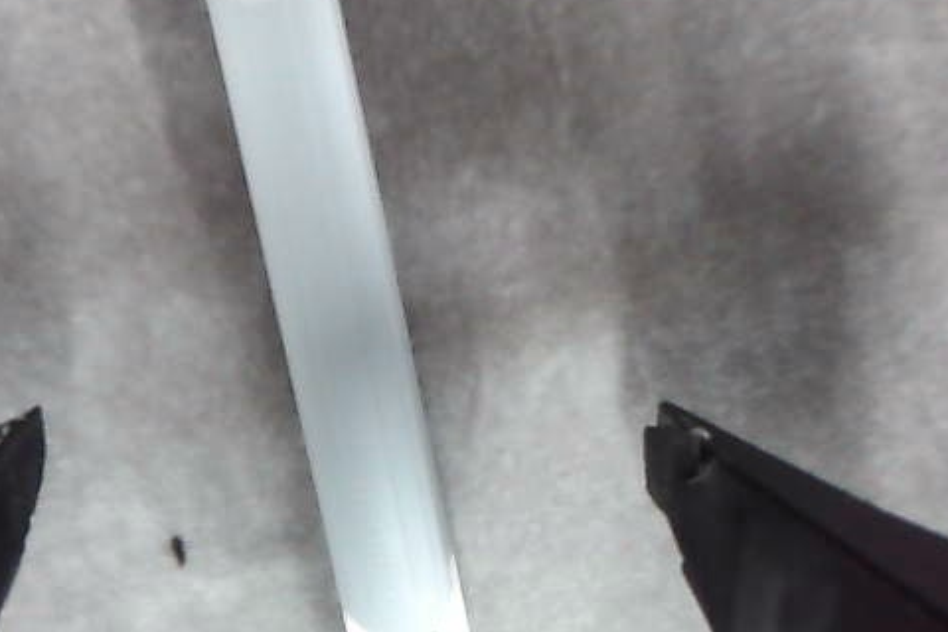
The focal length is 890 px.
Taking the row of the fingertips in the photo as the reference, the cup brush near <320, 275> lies above it.
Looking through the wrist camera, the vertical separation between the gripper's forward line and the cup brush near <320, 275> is 0.022m up.
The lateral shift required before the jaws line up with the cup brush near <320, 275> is 0.004m to the left.
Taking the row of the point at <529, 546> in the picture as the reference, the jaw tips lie above it.
